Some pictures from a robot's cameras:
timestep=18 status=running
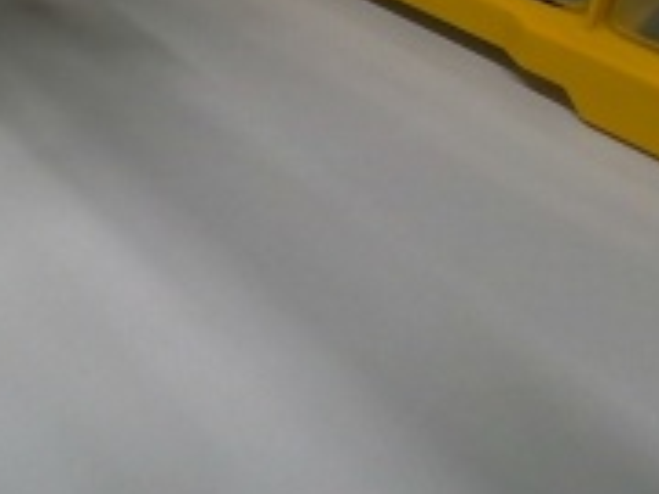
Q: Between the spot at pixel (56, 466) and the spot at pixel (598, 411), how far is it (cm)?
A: 12.0 cm
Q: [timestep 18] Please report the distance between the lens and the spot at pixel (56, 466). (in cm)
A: 17.3 cm
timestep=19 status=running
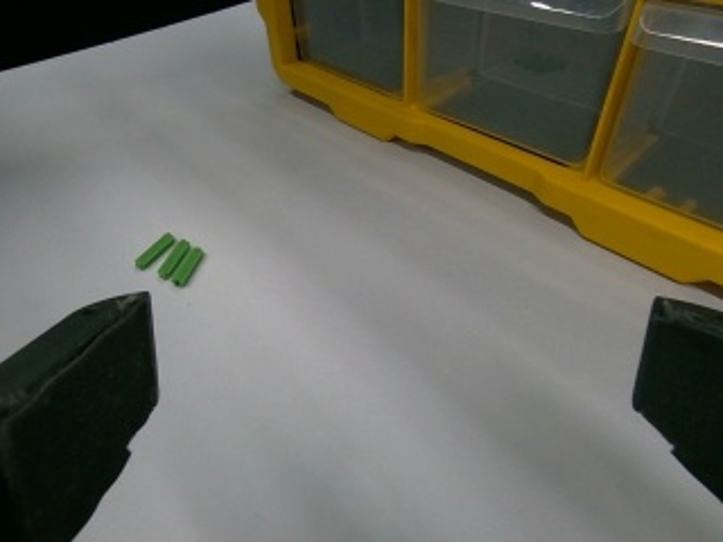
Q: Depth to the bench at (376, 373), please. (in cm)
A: 19.8 cm
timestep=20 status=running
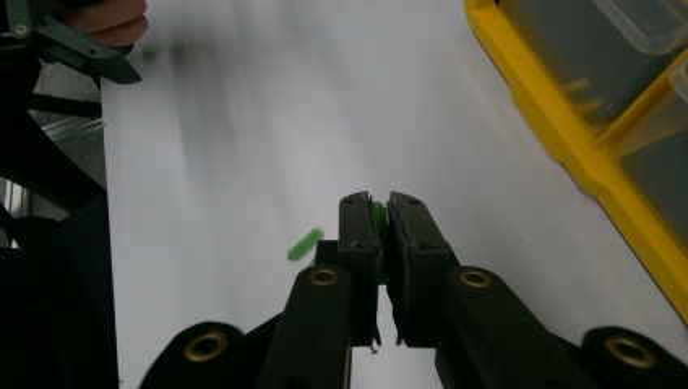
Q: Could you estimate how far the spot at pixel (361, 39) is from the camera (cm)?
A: 27.9 cm
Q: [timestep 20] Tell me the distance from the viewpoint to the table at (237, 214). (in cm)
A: 24.0 cm
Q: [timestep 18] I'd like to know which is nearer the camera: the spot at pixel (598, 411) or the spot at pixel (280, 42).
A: the spot at pixel (598, 411)
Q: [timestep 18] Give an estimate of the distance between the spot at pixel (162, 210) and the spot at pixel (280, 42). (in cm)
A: 8.9 cm
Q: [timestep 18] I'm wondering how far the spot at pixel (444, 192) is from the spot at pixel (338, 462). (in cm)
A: 8.9 cm
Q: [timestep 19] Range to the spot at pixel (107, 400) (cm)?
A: 7.0 cm
